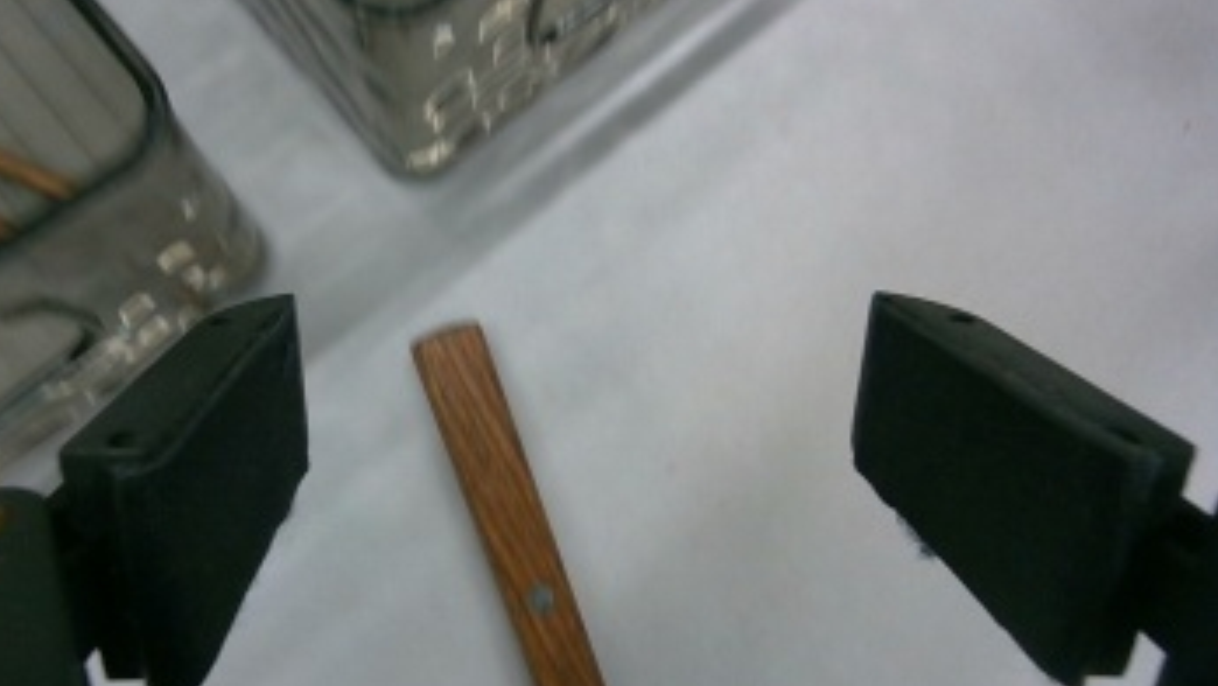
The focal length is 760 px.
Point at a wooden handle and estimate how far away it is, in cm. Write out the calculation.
Position in the image: (505, 509)
Edge pixels: (478, 530), (544, 507)
Apparent size = sqrt((544 - 478)**2 + (530 - 507)**2) = 70 px
Physical size ~ 1.5 cm
Depth = focal length * physical size / apparent size = 760 * 1.5 / 70 = 16.3 cm
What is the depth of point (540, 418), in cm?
17.9
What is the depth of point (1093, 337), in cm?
19.5
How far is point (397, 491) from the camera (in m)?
0.172
